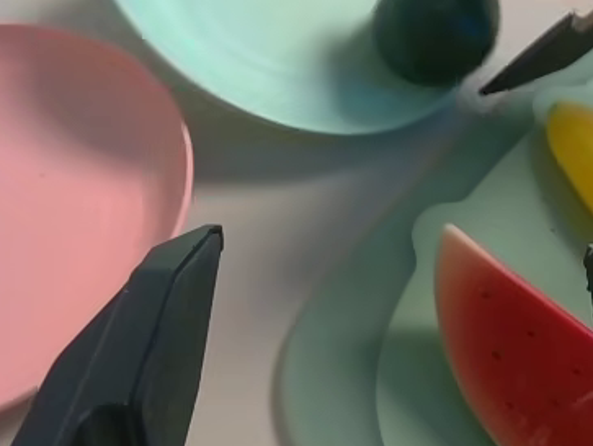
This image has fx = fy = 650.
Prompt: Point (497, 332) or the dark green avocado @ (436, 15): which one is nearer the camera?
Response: point (497, 332)

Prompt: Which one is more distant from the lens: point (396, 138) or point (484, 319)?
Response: point (396, 138)

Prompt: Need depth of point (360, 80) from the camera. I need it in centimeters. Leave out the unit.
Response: 31.3

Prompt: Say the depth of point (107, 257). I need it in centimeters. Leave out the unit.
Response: 27.9

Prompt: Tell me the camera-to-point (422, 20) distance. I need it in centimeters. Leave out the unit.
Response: 28.6

